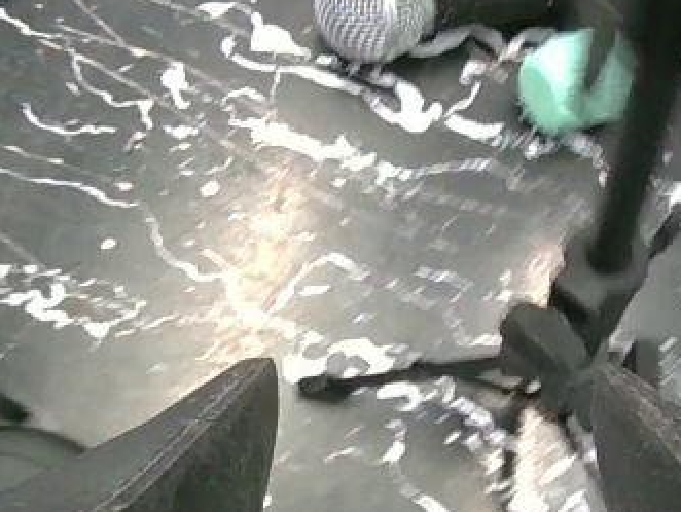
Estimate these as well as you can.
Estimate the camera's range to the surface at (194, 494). 0.103m.
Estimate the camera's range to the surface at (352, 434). 0.339m.
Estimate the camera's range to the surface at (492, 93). 0.391m.
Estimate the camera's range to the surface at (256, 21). 0.394m.
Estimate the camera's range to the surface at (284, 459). 0.334m.
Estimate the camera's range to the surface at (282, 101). 0.383m.
